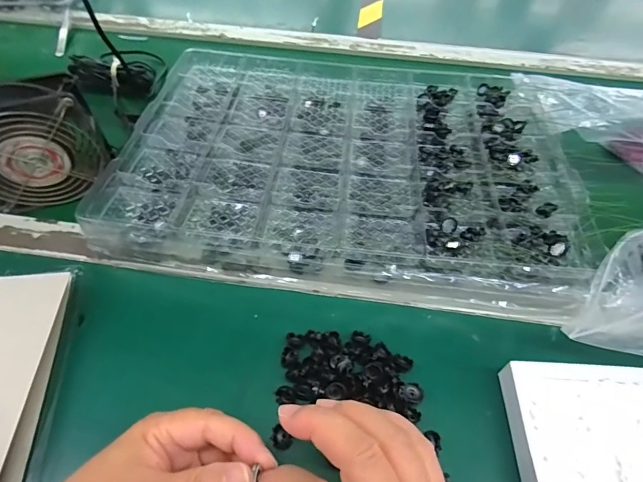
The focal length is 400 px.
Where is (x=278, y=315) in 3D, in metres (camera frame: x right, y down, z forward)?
(-0.037, 0.064, 0.346)

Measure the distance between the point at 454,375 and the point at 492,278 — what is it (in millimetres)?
87

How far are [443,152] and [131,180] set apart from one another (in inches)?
12.46

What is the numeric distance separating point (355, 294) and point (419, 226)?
0.085 meters

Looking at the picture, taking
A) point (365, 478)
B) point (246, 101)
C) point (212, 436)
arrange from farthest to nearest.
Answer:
point (246, 101)
point (212, 436)
point (365, 478)

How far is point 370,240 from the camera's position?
0.359 meters

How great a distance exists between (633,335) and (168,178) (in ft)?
1.341

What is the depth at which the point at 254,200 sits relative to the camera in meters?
0.384

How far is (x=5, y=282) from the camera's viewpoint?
1.080 ft

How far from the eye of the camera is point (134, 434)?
8.38 inches

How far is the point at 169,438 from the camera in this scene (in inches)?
8.40

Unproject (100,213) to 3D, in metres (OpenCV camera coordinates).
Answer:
(-0.191, -0.023, 0.348)

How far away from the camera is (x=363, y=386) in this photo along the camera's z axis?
29.9 centimetres

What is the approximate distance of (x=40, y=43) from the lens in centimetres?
68.9

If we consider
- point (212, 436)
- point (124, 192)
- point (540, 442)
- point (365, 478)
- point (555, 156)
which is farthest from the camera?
point (555, 156)

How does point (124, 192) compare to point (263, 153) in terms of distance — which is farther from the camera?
point (263, 153)

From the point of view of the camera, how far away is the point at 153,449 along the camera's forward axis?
209 millimetres

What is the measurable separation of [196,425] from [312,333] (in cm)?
13.0

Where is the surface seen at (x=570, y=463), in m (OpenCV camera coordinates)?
(0.171, 0.152, 0.275)

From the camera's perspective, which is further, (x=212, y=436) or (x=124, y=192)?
(x=124, y=192)

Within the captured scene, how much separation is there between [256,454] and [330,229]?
0.678ft

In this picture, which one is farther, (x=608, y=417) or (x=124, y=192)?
(x=124, y=192)

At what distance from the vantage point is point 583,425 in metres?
0.296
